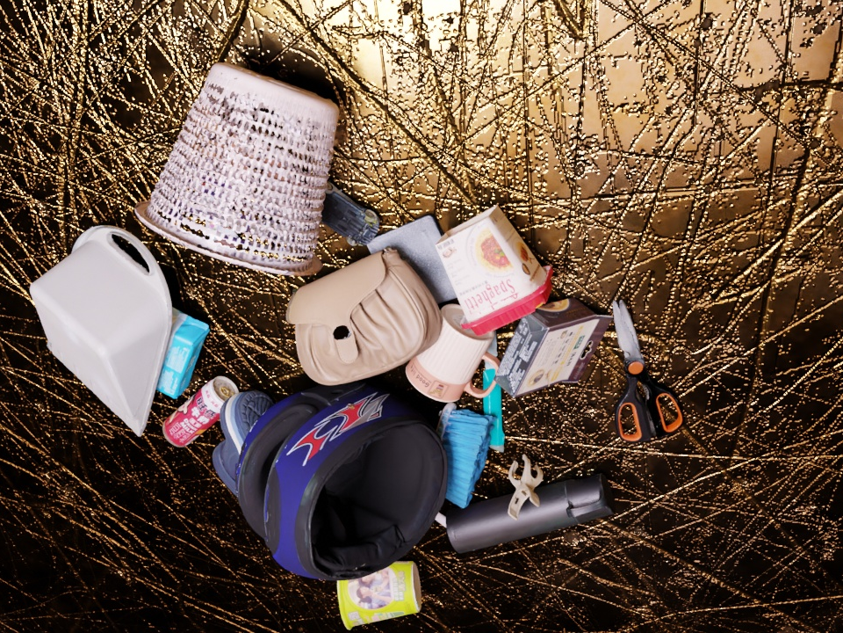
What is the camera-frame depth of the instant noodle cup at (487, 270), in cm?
98.5
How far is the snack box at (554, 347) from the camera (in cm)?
102.9
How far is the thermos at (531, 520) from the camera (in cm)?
118.2
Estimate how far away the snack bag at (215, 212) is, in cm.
106.9
